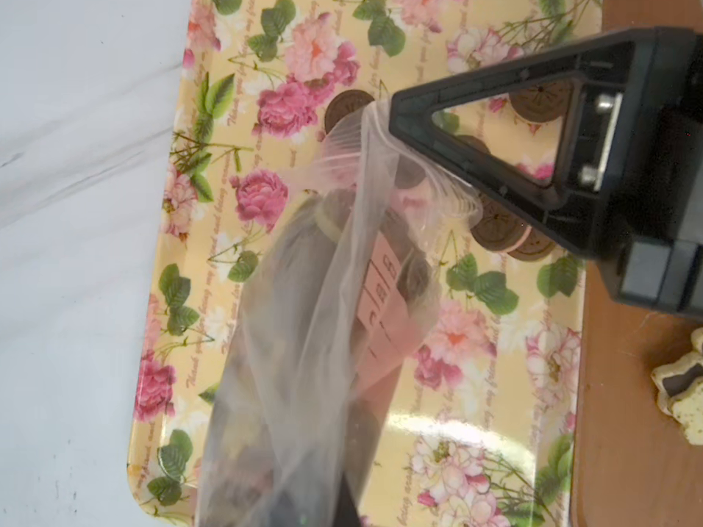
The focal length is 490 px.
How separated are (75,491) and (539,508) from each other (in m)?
0.241

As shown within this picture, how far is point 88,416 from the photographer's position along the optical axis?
27.6 cm

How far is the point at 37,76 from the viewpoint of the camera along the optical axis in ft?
0.895

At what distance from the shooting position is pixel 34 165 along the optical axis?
0.899ft

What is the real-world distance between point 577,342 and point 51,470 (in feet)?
0.928

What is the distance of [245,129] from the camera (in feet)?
0.865

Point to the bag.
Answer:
(323, 314)

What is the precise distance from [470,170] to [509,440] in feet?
0.477

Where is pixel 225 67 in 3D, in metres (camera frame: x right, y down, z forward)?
(-0.072, -0.104, 0.264)

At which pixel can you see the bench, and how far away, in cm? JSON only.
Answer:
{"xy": [10, 85], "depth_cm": 27.4}

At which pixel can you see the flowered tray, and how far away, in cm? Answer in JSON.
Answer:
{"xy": [179, 192], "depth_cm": 26.0}

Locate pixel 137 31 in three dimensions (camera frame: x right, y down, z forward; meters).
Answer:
(-0.126, -0.128, 0.269)

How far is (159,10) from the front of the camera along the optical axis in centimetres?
26.8

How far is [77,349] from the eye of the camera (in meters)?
0.275

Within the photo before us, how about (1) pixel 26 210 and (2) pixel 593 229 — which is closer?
(2) pixel 593 229

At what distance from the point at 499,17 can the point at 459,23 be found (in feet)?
0.069

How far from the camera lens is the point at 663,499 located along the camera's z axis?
10.21 inches

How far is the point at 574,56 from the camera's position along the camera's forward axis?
14.4 centimetres

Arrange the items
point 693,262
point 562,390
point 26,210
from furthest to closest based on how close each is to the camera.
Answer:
point 26,210 → point 562,390 → point 693,262

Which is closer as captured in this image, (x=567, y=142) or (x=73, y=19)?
(x=567, y=142)
